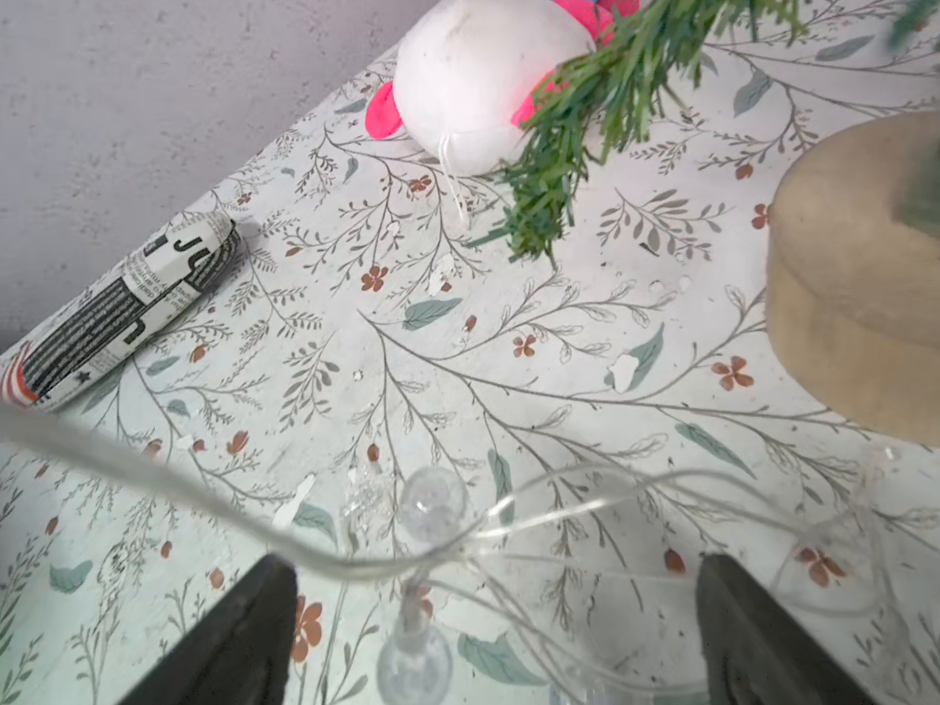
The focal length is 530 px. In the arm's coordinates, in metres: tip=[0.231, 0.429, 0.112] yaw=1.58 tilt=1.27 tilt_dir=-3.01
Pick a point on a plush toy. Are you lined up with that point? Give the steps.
Plush toy: pixel (538, 9)
Where the gripper would land, going straight down: (610, 690)
Offset right in the picture ≈ 0.016 m (as if seen from straight overhead; perspective puts the point's pixel left of the landing spot)
Offset up in the picture ≈ 0.283 m
Picture right, in the arm's axes = (cos(yaw), sin(yaw)) = (cos(1.58), sin(1.58)) = (-0.009, 1.000)
Picture up, in the arm's axes = (-sin(yaw), cos(yaw)) = (-1.000, -0.009)
Move = offset right × picture right + offset up × picture up = 0.016 × (-0.009, 1.000) + 0.283 × (-1.000, -0.009) = (-0.283, 0.013) m
Goal = tip + move = (0.231, 0.429) + (-0.283, 0.013) = (-0.052, 0.442) m
Distance to move = √((-0.283)² + 0.013²) = 0.283 m
Lined up (within 0.02 m)? 0.283 ≥ 0.02, so no
